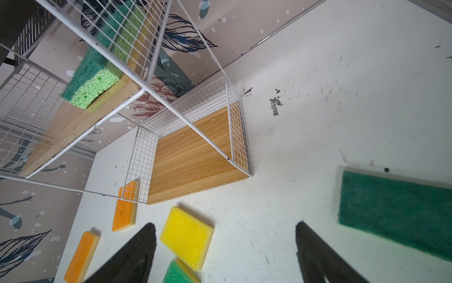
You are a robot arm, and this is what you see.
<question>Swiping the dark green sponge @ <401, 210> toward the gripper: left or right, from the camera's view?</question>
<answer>Left.</answer>
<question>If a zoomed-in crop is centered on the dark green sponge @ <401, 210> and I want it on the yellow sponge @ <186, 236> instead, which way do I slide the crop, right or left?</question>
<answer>Left.</answer>
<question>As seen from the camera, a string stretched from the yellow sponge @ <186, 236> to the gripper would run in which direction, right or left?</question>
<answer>Right.</answer>
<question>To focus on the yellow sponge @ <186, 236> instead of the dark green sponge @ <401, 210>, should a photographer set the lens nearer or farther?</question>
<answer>Farther.</answer>
